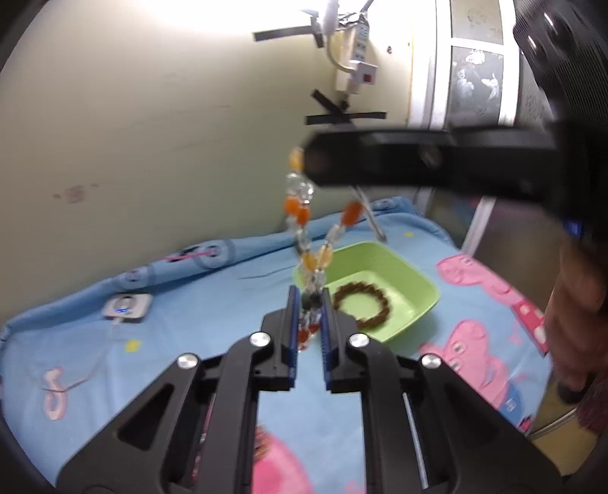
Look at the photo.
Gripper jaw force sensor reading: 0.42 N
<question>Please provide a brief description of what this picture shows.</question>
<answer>The picture shows dark gripper jaws and a string of orange and clear beads above a bed or table covered with a blue patterned cloth, with a wall and a window frame in the background.</answer>
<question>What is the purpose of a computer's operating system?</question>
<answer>An operating system manages a computer's hardware and provides services for the programs that run on it.</answer>
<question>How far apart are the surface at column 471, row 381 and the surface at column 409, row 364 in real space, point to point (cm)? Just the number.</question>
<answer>28.6</answer>
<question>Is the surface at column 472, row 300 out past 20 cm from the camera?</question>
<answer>yes</answer>
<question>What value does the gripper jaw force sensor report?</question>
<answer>The gripper jaw force sensor reports 0.42 N.</answer>
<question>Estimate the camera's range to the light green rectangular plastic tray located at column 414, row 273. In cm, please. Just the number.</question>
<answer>34.0</answer>
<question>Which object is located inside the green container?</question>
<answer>A brown beaded ring is inside the green container.</answer>
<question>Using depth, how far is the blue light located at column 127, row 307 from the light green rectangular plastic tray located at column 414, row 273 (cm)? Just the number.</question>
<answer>47.4</answer>
